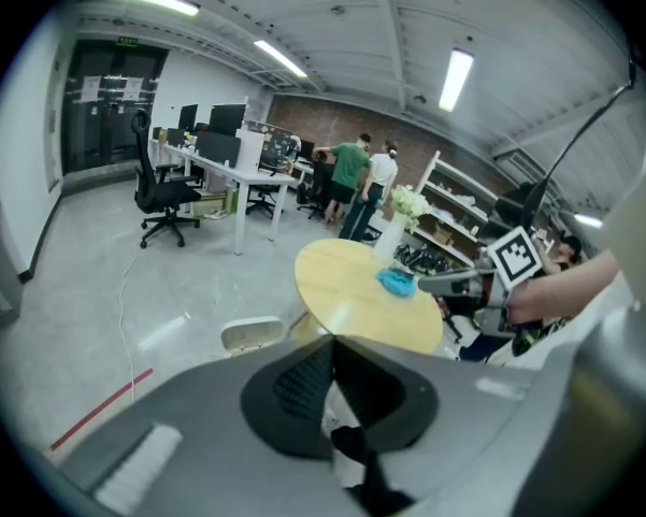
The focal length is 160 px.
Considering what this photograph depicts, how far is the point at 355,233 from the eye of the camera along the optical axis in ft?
8.380

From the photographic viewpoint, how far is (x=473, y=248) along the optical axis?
8.678 feet

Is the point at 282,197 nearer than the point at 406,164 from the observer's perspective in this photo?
Yes

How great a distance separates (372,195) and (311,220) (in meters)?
1.136

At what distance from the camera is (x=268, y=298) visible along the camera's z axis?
1.221 metres

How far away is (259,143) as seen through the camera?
3.361ft

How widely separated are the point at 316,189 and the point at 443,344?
9.320ft

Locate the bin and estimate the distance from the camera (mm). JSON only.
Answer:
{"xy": [255, 333], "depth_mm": 453}

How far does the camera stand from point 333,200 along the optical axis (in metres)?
2.582

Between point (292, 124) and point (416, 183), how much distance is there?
3.485 m

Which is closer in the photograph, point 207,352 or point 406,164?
point 207,352

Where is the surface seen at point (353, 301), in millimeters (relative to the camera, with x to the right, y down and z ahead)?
(88, 126, 463)

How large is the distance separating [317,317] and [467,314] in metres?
0.314

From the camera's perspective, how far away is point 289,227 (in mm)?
2345

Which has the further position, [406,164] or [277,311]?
[406,164]

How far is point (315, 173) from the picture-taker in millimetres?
2602

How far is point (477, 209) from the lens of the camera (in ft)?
6.926

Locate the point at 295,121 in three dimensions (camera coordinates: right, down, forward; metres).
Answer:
(-0.769, -3.609, 3.511)
